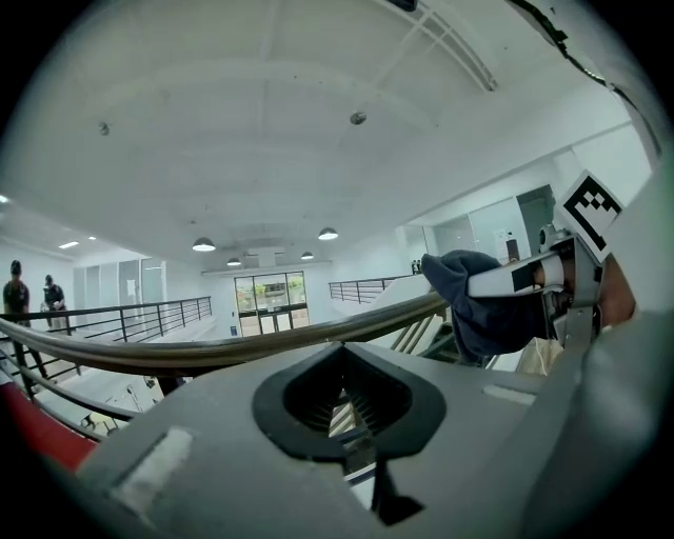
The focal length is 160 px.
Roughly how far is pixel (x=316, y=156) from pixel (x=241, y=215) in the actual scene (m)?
They're about 2.721m apart.
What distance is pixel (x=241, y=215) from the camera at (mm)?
Depth: 3971mm.
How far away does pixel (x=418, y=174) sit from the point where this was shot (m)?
Depth: 2.526m.
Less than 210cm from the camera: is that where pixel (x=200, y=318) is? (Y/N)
N
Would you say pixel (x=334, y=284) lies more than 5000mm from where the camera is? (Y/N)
Y
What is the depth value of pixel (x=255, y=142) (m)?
2.107m or so.
